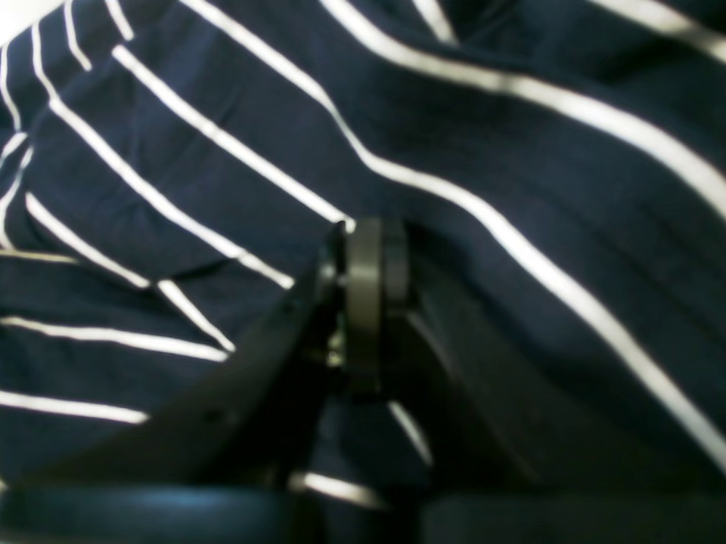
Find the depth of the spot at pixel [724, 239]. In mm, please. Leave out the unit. 86
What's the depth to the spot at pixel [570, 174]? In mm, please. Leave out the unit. 95
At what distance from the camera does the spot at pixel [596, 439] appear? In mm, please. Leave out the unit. 54
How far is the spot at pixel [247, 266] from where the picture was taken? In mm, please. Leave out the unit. 126
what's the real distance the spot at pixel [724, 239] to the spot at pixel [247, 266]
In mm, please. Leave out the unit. 119
